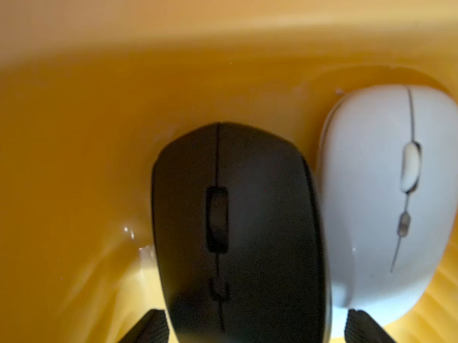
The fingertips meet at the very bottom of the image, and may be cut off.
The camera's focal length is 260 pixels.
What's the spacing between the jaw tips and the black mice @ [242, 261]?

3.7 cm

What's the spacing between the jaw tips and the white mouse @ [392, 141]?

7.7 cm

